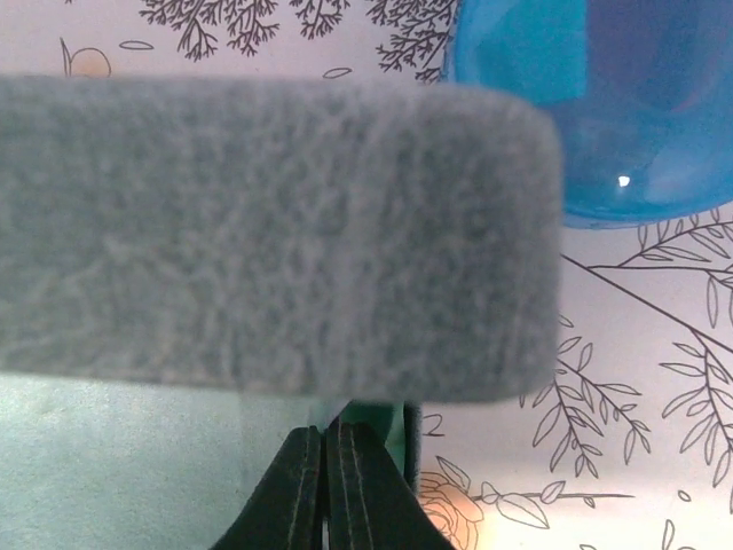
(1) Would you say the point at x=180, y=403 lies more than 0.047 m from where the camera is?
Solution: yes
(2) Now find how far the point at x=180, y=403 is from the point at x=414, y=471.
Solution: 0.054 m
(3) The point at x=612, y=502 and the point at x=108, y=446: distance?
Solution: 0.112 m
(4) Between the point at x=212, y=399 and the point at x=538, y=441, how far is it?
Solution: 0.071 m
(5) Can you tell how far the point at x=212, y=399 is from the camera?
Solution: 0.106 m
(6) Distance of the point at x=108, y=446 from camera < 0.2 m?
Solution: yes
